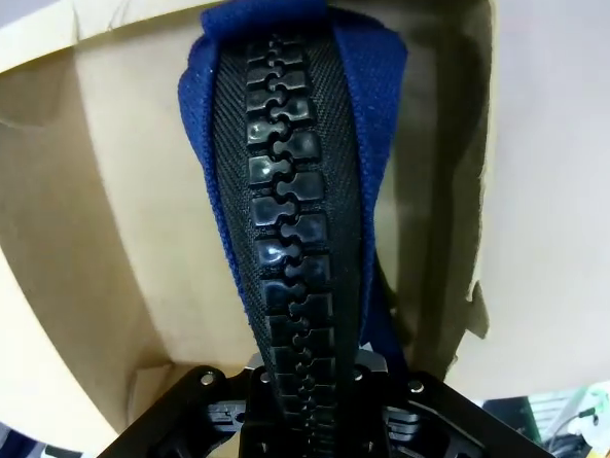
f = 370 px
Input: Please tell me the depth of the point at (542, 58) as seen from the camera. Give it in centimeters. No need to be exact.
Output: Roughly 14 centimeters
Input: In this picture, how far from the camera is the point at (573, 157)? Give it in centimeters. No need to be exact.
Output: Roughly 16 centimeters
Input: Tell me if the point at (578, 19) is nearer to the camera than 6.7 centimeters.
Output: No
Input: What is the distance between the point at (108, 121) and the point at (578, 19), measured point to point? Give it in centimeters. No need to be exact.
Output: Roughly 25 centimeters
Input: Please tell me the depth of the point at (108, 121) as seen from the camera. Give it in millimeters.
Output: Roughly 174 millimeters
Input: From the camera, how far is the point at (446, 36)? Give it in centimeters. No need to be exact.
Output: Roughly 14 centimeters
